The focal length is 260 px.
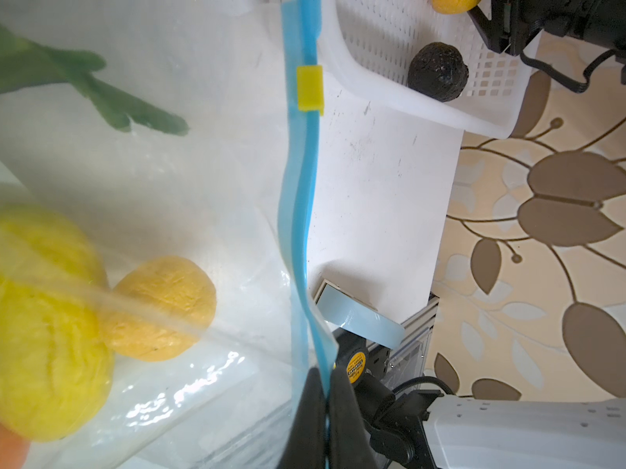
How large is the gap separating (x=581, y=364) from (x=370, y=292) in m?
0.409

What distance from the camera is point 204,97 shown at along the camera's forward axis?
187mm

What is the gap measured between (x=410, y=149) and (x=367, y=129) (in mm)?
102

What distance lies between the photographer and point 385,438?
318mm

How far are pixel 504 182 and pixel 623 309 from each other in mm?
260

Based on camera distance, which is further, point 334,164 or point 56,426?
point 334,164

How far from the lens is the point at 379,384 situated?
37.1 cm

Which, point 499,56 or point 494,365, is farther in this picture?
point 494,365

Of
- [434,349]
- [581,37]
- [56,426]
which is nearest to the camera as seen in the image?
[56,426]

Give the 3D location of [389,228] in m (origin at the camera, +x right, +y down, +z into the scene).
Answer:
(0.115, -0.008, 0.385)

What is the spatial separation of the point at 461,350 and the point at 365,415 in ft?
1.212

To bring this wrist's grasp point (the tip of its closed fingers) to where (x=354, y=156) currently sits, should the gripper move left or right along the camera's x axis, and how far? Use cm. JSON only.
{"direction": "right", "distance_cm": 4.3}

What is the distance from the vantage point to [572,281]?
429mm

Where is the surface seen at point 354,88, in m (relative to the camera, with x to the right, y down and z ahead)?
(0.023, -0.073, 0.138)

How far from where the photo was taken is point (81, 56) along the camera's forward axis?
0.468ft

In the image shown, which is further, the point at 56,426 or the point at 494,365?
the point at 494,365

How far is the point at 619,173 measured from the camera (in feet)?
1.223

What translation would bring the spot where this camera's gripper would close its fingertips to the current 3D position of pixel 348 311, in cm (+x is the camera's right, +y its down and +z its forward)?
(3.5, 3.0, 19.6)

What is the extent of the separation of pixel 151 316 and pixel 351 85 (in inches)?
6.32

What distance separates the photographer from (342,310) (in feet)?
0.949

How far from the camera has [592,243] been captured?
0.404m

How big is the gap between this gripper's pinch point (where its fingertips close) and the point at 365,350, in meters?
0.297

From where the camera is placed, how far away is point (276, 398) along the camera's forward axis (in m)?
0.317

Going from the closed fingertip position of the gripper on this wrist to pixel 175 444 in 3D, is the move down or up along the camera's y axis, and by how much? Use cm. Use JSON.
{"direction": "down", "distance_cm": 12.8}

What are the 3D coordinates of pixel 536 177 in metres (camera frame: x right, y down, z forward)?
(0.404, -0.096, 0.449)

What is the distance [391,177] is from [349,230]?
0.322ft

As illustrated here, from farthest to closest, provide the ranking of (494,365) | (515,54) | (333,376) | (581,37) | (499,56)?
(494,365) → (499,56) → (515,54) → (581,37) → (333,376)
